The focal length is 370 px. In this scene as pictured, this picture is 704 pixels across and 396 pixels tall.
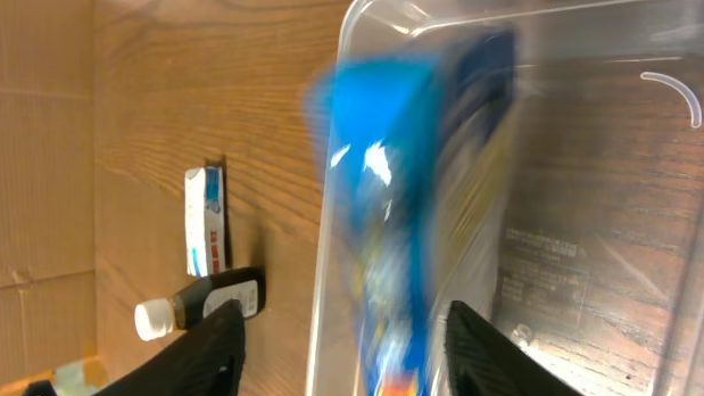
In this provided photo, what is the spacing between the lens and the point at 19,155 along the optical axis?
2.355ft

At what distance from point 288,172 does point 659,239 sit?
0.262m

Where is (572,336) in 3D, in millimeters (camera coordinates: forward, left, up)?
(189, -112, -70)

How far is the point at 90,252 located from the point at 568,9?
976 millimetres

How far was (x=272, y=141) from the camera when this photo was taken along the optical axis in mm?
349

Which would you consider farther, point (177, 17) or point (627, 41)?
point (177, 17)

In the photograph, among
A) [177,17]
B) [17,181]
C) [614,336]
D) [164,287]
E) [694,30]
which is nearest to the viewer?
[694,30]

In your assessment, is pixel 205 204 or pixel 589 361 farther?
pixel 205 204

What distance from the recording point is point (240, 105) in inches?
15.10

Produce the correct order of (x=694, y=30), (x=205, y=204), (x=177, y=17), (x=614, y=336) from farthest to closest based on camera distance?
(x=177, y=17), (x=205, y=204), (x=614, y=336), (x=694, y=30)

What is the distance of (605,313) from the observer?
7.06 inches

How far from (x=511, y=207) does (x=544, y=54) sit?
3.19 inches

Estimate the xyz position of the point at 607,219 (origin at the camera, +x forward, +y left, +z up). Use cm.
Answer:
(17.6, -12.1, -1.0)

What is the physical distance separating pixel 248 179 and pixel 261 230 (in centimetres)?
5.5

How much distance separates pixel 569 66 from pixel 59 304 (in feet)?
3.327

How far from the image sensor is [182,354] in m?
0.065

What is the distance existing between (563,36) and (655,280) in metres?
0.122

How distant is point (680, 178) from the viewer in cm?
15.8

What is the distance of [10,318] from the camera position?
73.9 cm

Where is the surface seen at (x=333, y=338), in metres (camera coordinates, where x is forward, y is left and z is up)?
(0.309, 0.015, -0.118)

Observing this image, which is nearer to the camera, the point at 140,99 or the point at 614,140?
the point at 614,140

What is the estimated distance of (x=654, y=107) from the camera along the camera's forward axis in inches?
6.35

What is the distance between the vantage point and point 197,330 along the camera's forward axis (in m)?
0.074
